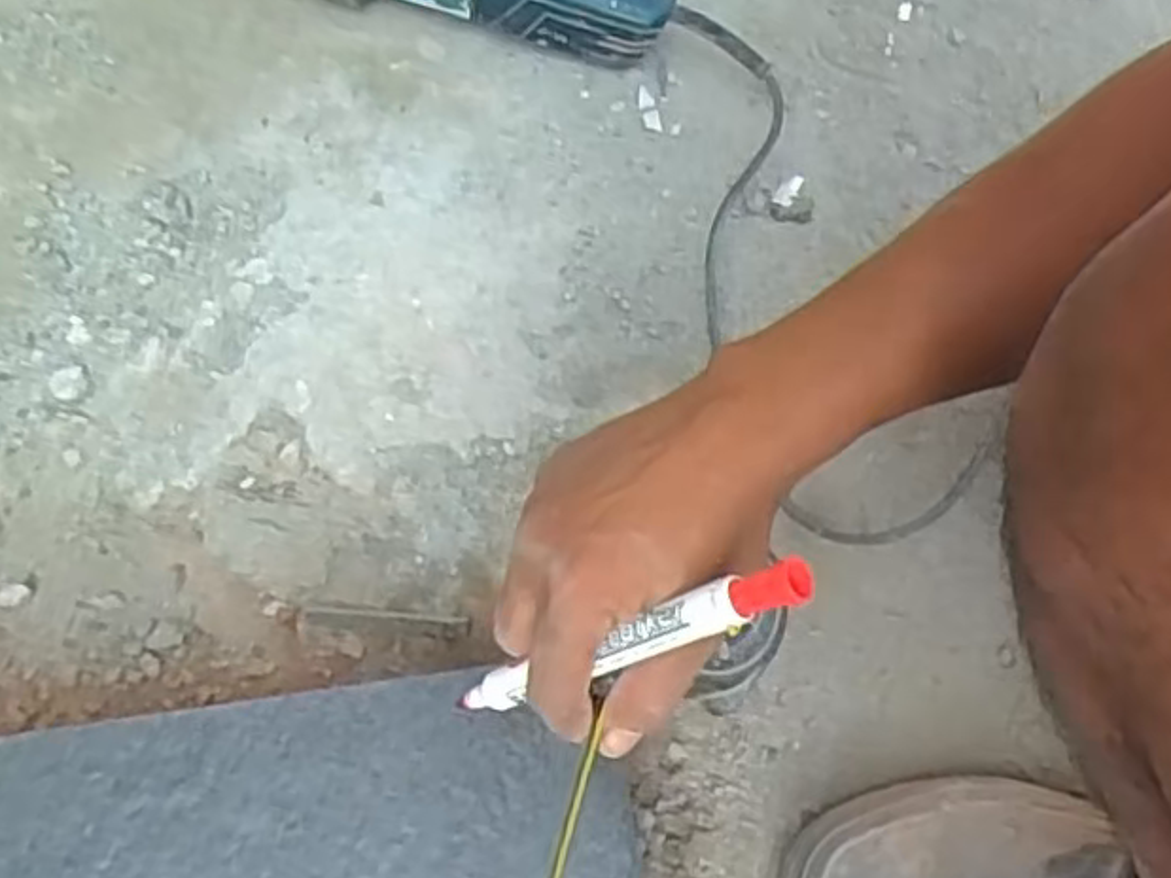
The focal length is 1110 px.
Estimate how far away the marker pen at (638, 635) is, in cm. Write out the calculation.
Edges: (466, 710), (811, 572)
Actual span parallel to the image plane: about 12.7 cm
Span in the image = sqrt((811 - 466)^2 + (710 - 572)^2) = 372 px
Distance from the camera = focal length * actual span / span in the image = 1110 * 12.7 / 372 = 37.9 cm
